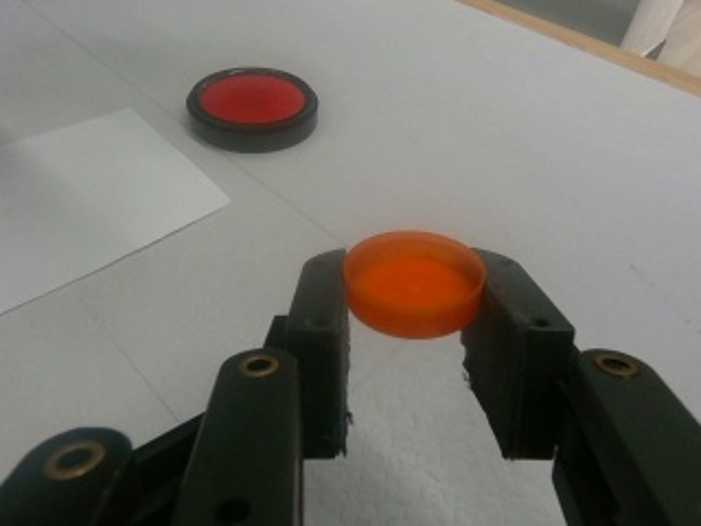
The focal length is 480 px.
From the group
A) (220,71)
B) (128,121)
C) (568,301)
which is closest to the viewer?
(568,301)

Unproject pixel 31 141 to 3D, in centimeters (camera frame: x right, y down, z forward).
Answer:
(-15.6, -6.0, 23.7)

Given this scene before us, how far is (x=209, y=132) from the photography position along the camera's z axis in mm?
240

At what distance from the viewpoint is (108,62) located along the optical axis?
296 millimetres

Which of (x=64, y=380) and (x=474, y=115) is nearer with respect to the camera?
(x=64, y=380)

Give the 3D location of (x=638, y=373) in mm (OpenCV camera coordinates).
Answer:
(39, 15, 64)

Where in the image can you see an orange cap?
(412, 281)

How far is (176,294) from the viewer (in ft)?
0.586

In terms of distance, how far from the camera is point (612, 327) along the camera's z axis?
181mm

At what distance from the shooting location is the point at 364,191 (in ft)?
0.748

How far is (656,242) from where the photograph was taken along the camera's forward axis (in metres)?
0.218

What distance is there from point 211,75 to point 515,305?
9.77 inches

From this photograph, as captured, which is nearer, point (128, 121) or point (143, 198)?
point (143, 198)

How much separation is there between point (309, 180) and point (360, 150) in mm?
38

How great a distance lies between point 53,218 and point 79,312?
55mm

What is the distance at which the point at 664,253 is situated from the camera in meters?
0.213

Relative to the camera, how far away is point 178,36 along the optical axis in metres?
0.330

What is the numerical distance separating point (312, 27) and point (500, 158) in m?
0.193
